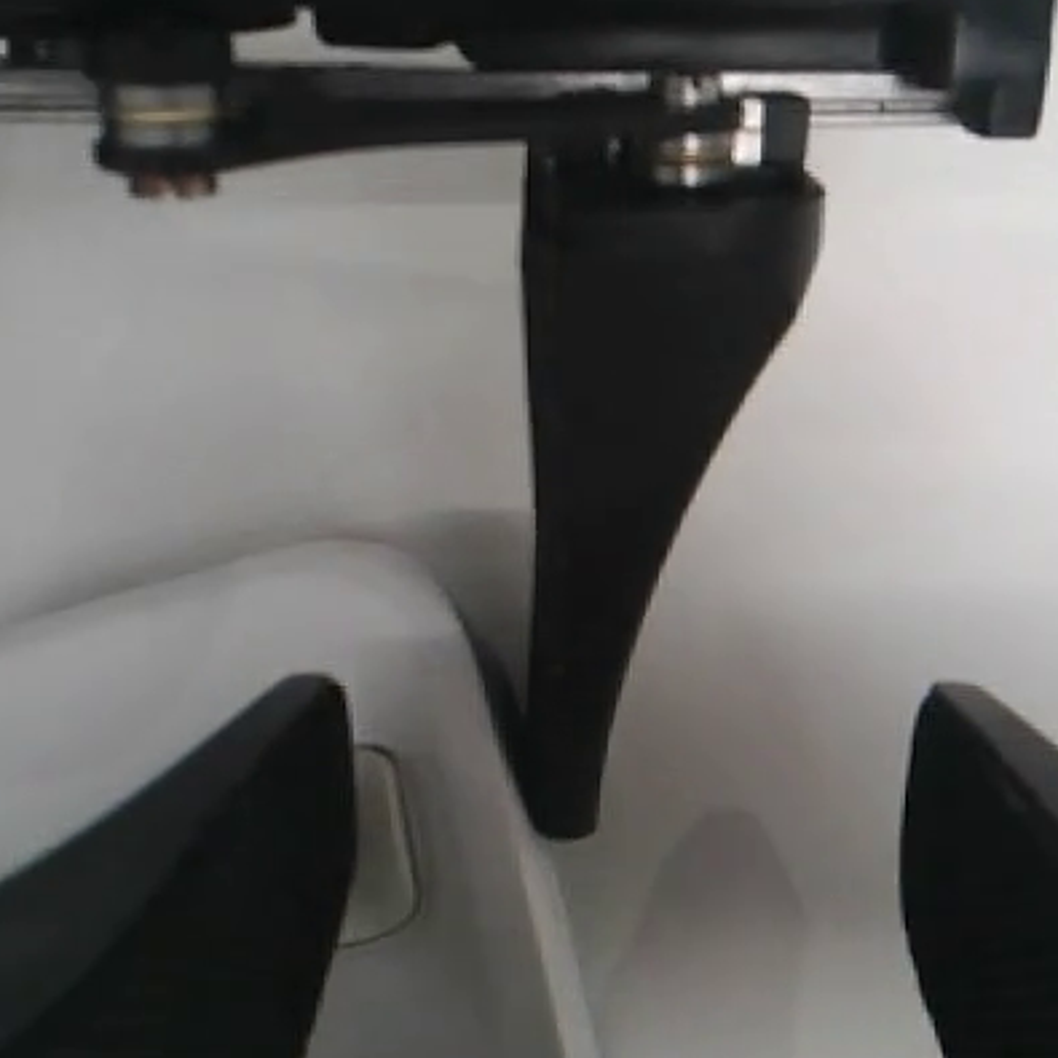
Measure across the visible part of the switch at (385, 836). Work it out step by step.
Real size ~ 1.7 cm
Endpoints: (377, 939), (393, 754)
Size in pixels = sqrt((393 - 377)**2 + (939 - 754)**2) = 186 px
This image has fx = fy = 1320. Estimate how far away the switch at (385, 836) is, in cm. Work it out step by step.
Depth = focal length * real size / size in pixels = 1320 * 1.7 / 186 = 12.1 cm
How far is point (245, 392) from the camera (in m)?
0.171
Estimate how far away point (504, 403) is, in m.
0.167
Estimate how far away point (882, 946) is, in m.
0.144
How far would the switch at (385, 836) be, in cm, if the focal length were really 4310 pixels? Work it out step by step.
Depth = focal length * real size / size in pixels = 4310 * 1.7 / 186 = 39.4 cm
